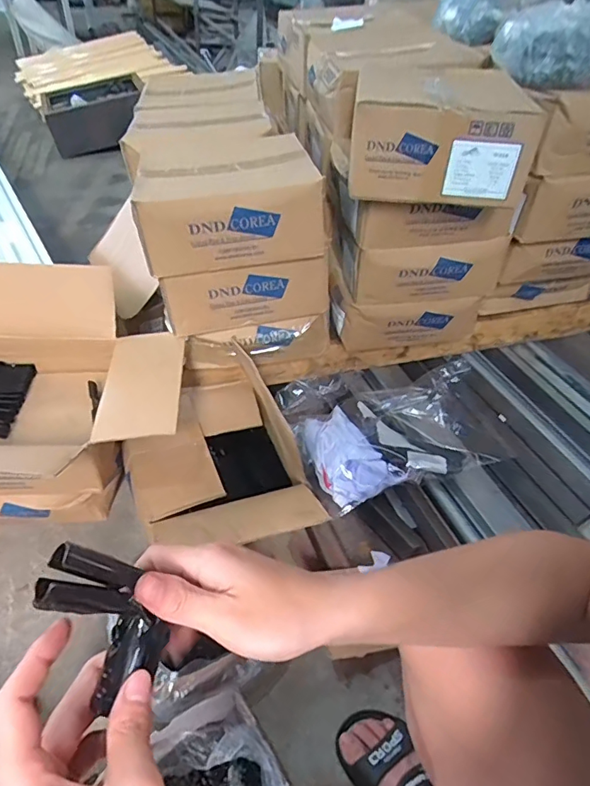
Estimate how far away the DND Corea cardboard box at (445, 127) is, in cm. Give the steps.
Opposite edges: (351, 129), (544, 129)
Real size ≈ 33.8 cm
Size in the image = 544 - 351 = 193 px
Focal length ≈ 490 px
Distance = focal length × real size / size in the image = 490 × 33.8 / 193 = 85.8 cm
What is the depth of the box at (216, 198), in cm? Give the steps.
Opposite edges: (134, 220), (324, 193)
Real size ≈ 35.3 cm
Size in the image = √((324 - 134)² + (220 - 193)²) = 192 px
Distance = focal length × real size / size in the image = 490 × 35.3 / 192 = 90.1 cm
